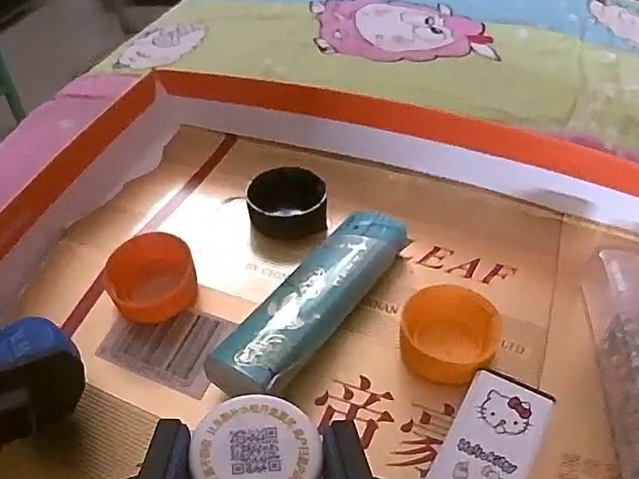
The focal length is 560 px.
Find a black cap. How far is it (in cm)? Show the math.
Location: (283, 199)
Edges: (247, 203), (326, 203)
Size in pixels = 326 - 247 = 79 px
Physical size ≈ 3.0 cm
Distance = focal length * physical size / size in pixels = 560 * 3.0 / 79 = 21.3 cm
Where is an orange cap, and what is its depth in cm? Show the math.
Location: (152, 285)
Edges: (106, 287), (194, 268)
Size in pixels = sqrt((194 - 106)^2 + (287 - 268)^2) = 90 px
Physical size ≈ 3.0 cm
Distance = focal length * physical size / size in pixels = 560 * 3.0 / 90 = 18.7 cm
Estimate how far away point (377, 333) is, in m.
0.17
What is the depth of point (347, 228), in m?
0.19
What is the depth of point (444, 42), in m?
0.31
